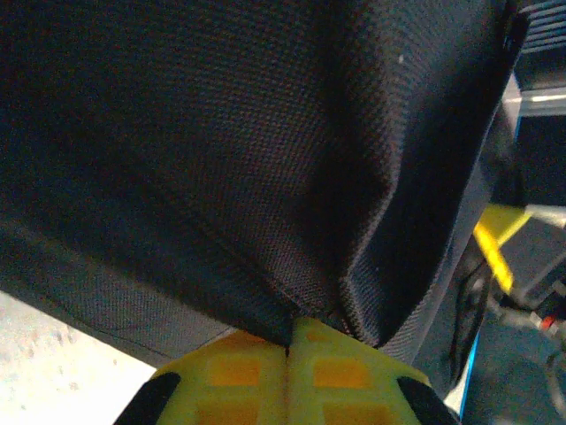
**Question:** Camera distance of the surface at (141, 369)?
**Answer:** 6.4 inches from the camera.

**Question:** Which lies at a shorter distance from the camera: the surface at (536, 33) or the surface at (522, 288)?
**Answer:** the surface at (522, 288)

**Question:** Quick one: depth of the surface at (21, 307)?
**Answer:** 4.9 inches from the camera.

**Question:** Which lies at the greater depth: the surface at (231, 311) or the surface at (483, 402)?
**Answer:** The surface at (483, 402), by depth.

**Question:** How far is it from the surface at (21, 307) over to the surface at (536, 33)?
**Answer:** Best guess: 28.5 inches.

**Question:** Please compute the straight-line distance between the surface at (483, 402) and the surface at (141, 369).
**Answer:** About 30.4 inches.

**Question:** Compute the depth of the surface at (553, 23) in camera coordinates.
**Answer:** Looks like 20.3 inches.

